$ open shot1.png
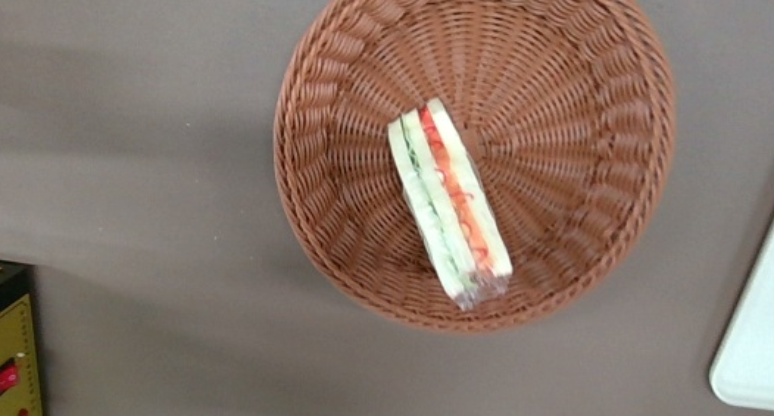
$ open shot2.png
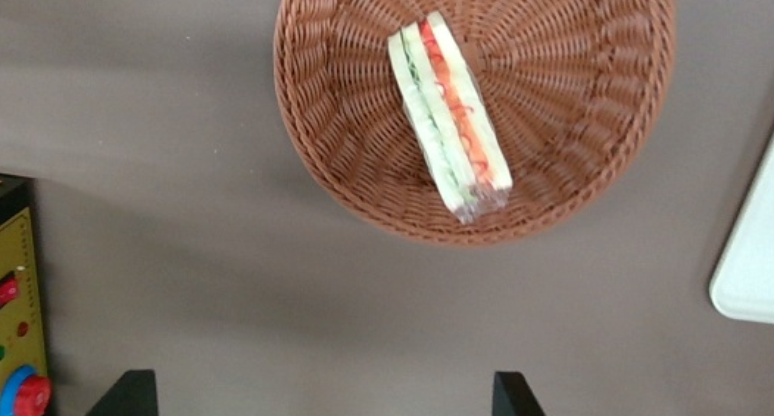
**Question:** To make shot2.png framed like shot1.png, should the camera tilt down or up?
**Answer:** up

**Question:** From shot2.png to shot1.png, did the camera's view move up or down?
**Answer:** up

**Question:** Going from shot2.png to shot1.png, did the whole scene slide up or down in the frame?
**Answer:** down

